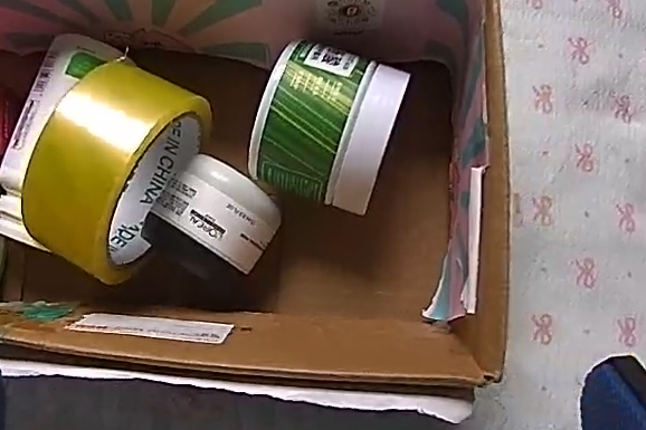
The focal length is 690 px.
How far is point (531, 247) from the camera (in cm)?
33.6
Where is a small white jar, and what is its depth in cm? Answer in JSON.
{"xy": [226, 213], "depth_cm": 29.8}
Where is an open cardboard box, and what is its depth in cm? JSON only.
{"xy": [354, 353], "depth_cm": 25.6}
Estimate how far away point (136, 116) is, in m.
0.274
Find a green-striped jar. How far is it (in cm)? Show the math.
Location: (326, 124)
Endpoints: (299, 198), (347, 53)
Apparent span = sqrt((347 - 299)^2 + (198 - 53)^2) = 153 px
Actual span: about 6.7 cm
Distance from the camera = focal length * actual span / apparent span = 690 * 6.7 / 153 = 30.2 cm
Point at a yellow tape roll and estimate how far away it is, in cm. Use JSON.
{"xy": [108, 174], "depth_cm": 26.5}
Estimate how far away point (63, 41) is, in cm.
33.2
